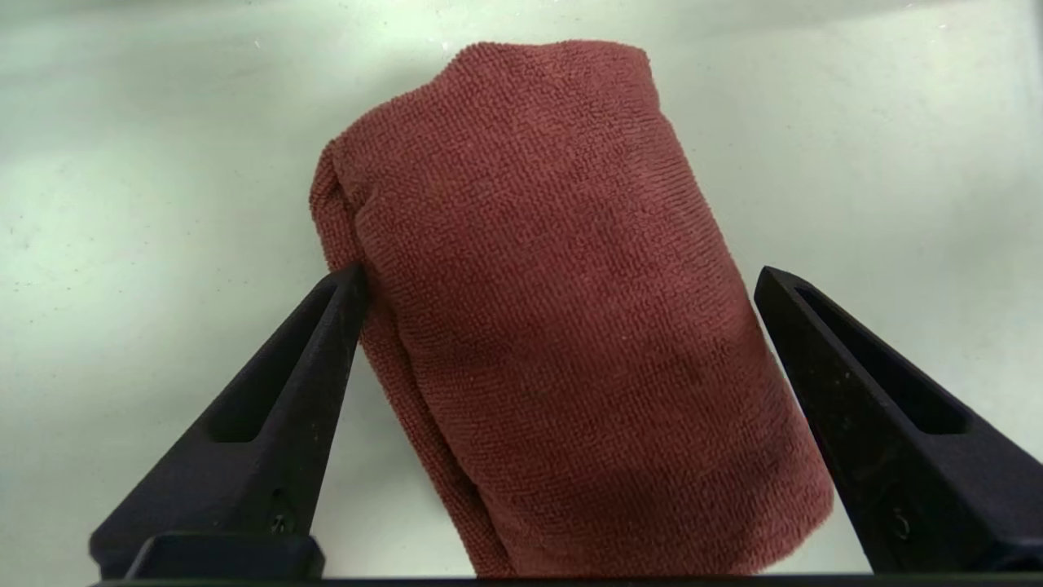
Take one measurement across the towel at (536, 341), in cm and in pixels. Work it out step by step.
True size ≈ 8.2 cm
Opposite edges: (392, 405), (730, 257)
Size in pixels = √((730 - 392)² + (405 - 257)²) = 369 px
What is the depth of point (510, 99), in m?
0.10
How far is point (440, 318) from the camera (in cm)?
10.5
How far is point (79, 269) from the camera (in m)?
0.15
